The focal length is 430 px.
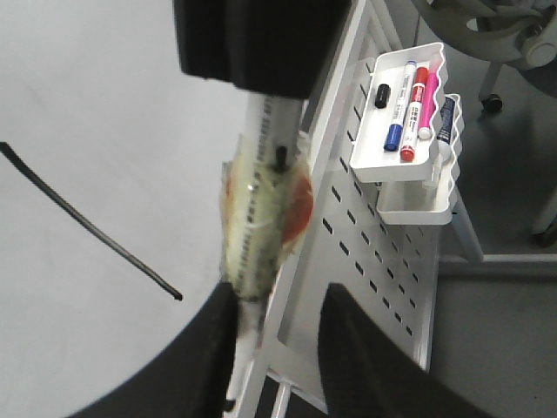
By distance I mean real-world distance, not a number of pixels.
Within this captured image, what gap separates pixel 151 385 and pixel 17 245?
0.149 m

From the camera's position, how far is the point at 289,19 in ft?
0.299

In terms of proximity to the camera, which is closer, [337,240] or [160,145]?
[160,145]

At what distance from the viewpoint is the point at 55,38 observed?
20.8 centimetres

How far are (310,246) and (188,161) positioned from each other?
16.8 cm

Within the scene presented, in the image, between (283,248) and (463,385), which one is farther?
(463,385)

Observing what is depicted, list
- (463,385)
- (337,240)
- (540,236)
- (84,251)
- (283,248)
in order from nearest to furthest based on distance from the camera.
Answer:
(283,248) < (84,251) < (337,240) < (463,385) < (540,236)

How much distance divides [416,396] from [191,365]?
37 mm

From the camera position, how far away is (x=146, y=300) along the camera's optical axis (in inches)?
9.24

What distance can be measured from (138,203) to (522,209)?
1088mm

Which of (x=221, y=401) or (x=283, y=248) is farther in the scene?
(x=283, y=248)

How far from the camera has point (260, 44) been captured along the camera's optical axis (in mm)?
91

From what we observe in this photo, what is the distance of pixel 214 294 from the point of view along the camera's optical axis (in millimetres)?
101

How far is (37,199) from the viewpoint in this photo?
19.3 centimetres

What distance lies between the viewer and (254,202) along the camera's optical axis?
0.364 feet

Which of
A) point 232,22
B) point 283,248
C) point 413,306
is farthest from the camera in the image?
point 413,306

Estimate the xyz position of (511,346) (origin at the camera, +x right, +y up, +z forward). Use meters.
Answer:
(0.487, -0.324, 0.910)

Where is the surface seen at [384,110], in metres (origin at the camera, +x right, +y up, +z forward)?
(0.133, 0.103, 0.542)

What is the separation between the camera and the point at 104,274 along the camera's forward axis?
21.6cm

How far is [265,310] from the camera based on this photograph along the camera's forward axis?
0.418 ft

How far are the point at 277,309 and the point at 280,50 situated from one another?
0.863ft

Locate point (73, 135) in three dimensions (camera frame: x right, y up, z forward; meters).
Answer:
(-0.100, 0.027, 0.210)

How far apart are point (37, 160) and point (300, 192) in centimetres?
13.7
